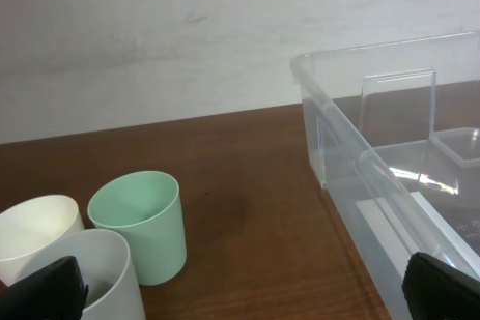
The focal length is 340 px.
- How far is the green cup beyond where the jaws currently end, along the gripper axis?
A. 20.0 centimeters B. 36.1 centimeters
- A
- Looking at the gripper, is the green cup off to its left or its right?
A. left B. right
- A
